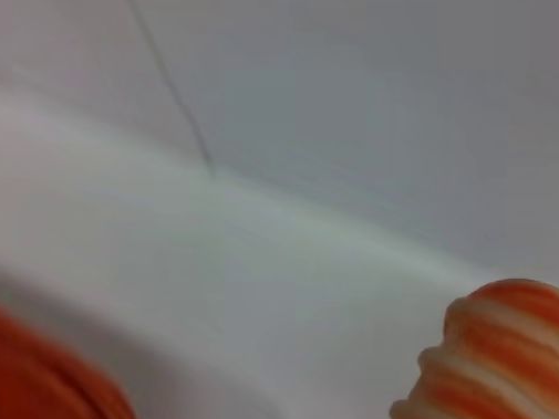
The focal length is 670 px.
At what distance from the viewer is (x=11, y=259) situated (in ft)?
1.23

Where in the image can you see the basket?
(20, 393)

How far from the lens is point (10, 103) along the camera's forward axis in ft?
1.47

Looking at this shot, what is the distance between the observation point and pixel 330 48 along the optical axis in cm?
28.7

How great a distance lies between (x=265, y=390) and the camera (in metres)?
0.30

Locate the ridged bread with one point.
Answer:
(517, 380)

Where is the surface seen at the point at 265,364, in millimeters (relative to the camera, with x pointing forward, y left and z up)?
(307, 6, -70)

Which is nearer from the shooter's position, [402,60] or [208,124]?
[402,60]

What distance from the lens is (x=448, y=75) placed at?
26.1 cm

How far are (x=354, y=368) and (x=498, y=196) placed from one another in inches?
3.87

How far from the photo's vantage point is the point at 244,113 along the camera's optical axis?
13.88 inches

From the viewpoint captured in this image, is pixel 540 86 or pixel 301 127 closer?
pixel 540 86

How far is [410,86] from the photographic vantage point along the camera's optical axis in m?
0.28

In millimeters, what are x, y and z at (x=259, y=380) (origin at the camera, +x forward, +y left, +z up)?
(303, 9, -77)

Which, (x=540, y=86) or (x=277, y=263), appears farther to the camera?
(x=277, y=263)

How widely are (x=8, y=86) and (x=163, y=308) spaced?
21.6 centimetres

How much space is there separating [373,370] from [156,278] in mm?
122

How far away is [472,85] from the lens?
0.845ft

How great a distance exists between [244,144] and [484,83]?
0.15 m
